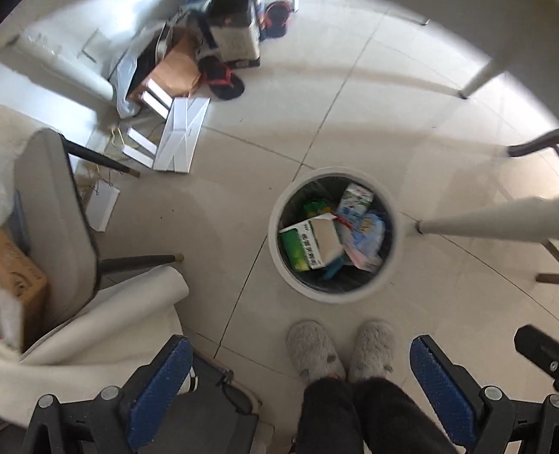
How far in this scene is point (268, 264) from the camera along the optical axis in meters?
0.787

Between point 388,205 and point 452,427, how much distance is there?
0.474 m

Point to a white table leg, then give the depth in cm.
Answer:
(513,221), 31.5 cm

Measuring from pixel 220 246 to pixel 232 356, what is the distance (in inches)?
14.11

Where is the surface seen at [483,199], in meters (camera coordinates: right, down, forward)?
(0.715, -0.125, 0.732)

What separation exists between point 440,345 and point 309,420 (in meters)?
0.545

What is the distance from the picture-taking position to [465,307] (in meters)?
0.712

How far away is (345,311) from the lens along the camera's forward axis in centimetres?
75.5

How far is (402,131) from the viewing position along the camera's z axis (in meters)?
0.780

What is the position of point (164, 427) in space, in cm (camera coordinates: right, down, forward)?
(-28.3, 44.5, 43.8)

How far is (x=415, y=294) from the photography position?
0.737m

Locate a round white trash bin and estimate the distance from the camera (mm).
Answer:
(396,247), 486 mm

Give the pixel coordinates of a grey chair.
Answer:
(59, 225)

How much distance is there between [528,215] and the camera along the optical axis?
0.900 ft

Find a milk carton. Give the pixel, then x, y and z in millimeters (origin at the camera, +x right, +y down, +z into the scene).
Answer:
(355, 201), at (152, -53, 514)

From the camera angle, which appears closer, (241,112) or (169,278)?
(169,278)

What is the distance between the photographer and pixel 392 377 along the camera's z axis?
0.718 m

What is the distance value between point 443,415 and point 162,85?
0.988m

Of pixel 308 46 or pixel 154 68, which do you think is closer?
pixel 154 68

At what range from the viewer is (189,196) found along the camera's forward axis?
83.0 centimetres
